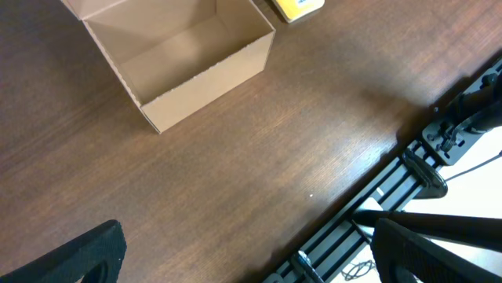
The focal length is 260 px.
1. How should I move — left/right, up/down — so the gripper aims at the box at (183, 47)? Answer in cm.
left: 11.0, then up: 2.8
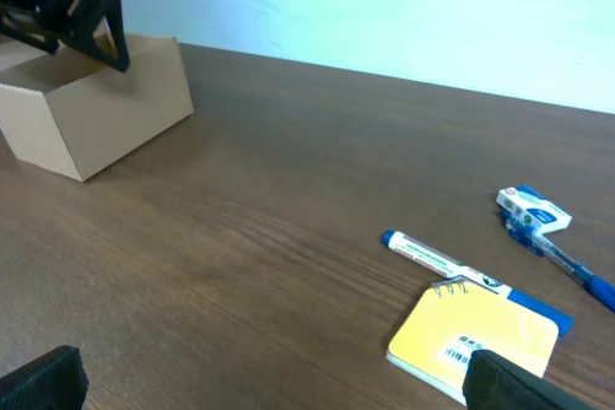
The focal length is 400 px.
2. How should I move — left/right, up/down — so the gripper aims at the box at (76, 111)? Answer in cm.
left: 20.9, then up: 0.4
